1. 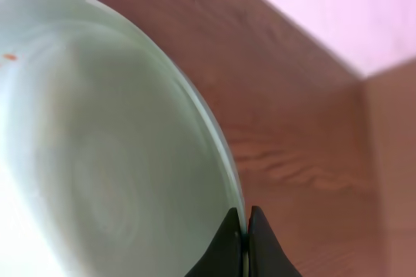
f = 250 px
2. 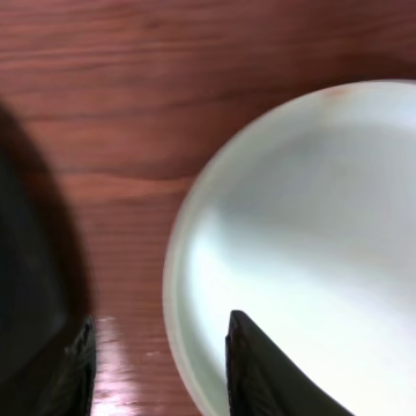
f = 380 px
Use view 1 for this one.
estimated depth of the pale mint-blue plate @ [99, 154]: 14 centimetres
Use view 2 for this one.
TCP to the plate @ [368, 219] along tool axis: 9 centimetres
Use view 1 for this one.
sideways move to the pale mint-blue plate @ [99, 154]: 8 centimetres to the left
